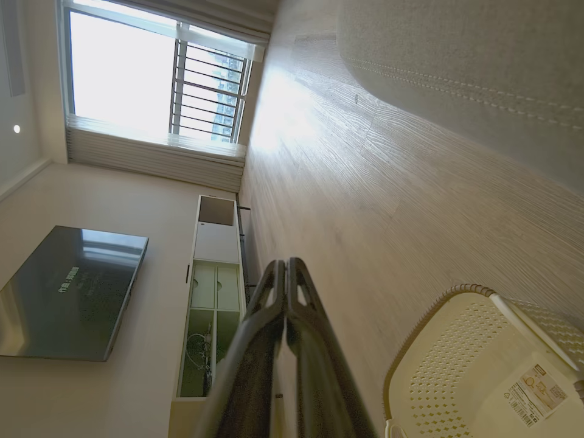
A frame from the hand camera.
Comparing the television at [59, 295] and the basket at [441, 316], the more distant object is the television.
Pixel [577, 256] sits 0.40 meters from the camera.
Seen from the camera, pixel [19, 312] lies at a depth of 1.65 meters.
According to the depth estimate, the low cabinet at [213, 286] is 1.83 meters from the camera.
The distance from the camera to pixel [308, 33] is 1.74 meters.
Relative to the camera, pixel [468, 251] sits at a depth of 0.56 meters.
